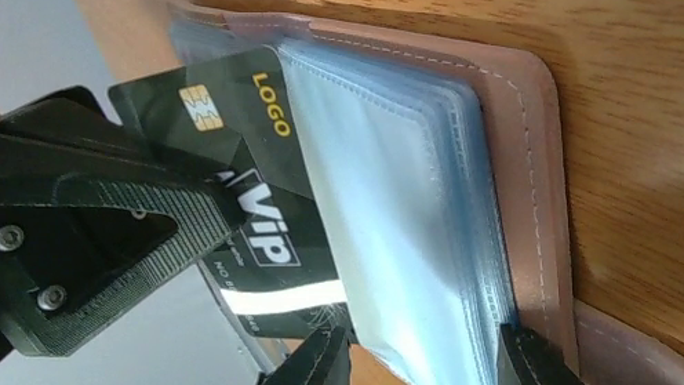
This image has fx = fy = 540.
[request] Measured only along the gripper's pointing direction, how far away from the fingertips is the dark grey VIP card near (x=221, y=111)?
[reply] around 5.2 centimeters
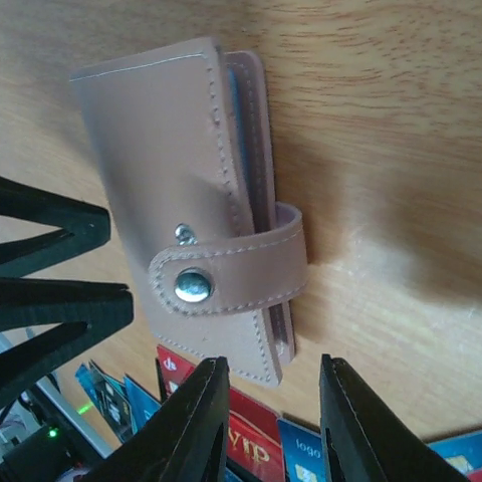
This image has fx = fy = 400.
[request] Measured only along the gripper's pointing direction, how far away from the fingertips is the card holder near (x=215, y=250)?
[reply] around 1.6 centimeters
